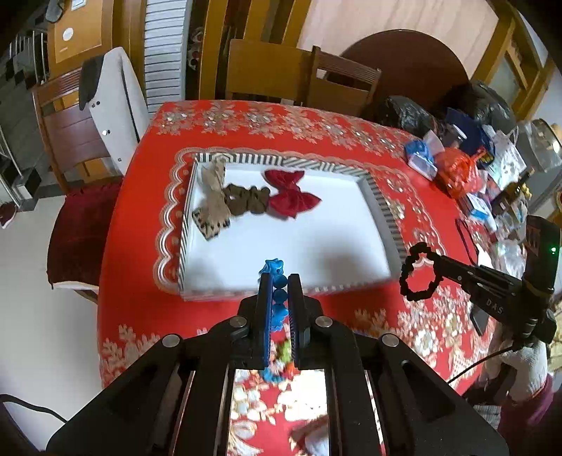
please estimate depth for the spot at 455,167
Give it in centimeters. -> 47.6 cm.
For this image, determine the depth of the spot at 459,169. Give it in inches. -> 18.5 in.
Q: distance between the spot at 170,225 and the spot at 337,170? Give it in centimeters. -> 30.7 cm.
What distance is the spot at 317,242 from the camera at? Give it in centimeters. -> 31.9 cm.
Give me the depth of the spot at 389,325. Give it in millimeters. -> 271 mm.
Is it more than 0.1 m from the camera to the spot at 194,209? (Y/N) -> Y.
